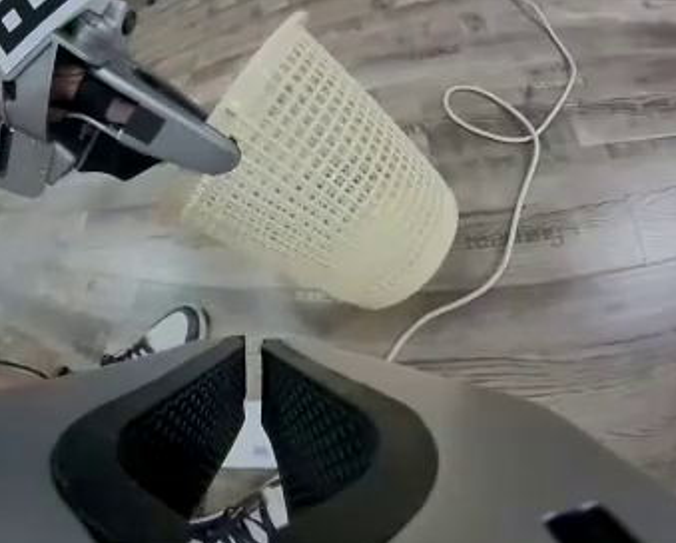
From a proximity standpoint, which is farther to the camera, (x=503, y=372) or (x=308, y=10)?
(x=308, y=10)

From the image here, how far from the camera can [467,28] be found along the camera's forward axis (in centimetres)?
51.6

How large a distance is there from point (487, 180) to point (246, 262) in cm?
41.0

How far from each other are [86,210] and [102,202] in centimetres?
7.9

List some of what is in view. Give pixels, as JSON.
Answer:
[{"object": "wastebasket", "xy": [318, 176]}, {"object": "white cable", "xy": [517, 108]}]

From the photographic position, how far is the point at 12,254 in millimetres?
723

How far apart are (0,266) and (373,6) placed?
160.0 centimetres

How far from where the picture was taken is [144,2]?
110.7 centimetres

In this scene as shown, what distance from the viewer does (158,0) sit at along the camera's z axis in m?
1.04

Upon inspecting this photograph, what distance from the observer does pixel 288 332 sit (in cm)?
46.1

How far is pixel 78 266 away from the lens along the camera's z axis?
24.08 inches

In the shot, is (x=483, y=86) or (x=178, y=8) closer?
(x=483, y=86)

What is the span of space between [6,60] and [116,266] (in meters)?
0.64

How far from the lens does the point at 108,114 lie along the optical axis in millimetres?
115

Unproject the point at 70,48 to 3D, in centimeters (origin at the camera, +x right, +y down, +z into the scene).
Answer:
(-11.6, -9.6, 7.4)

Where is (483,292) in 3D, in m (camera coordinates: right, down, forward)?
(0.194, 0.033, 0.413)

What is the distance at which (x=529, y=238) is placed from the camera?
414 mm

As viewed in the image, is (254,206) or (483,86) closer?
(254,206)
